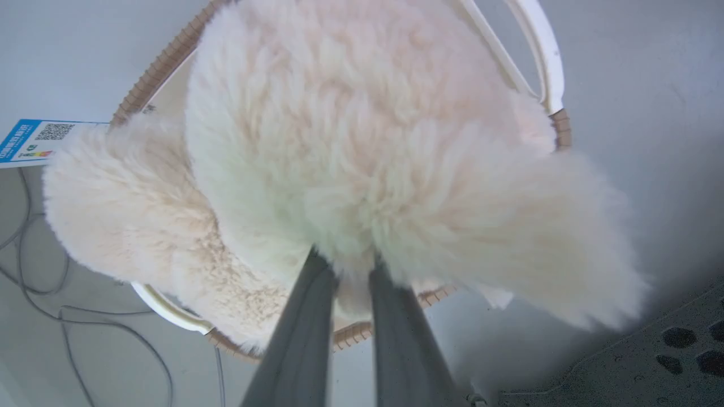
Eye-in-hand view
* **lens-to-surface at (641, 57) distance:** 11 inches
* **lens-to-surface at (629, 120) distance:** 11 inches
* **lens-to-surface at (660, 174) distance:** 11 inches
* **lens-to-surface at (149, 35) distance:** 10 inches
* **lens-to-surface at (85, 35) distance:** 8 inches
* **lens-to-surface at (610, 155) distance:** 11 inches
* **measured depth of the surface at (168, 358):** 17 inches
